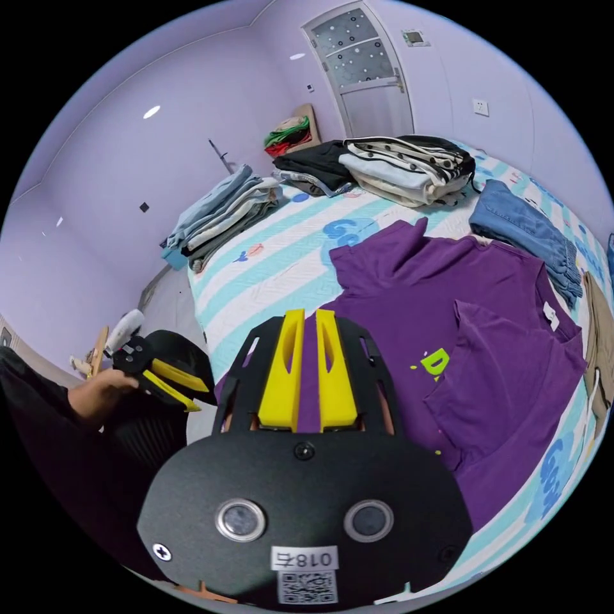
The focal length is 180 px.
Depth reading at the surface at (435, 222)? 33.2cm
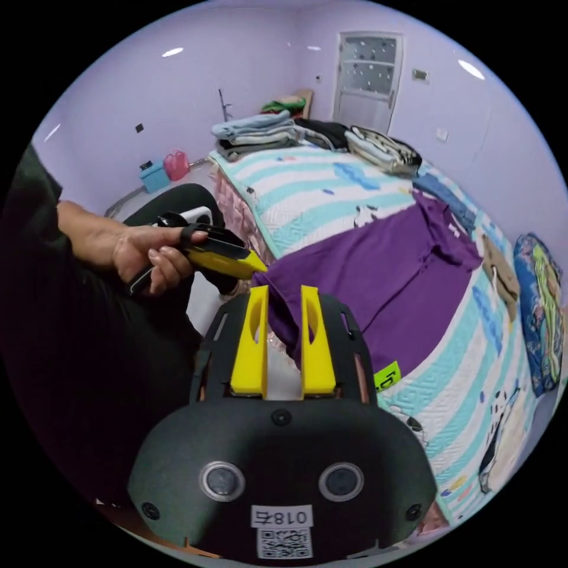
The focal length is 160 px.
Depth reading at the surface at (327, 210)? 41.2cm
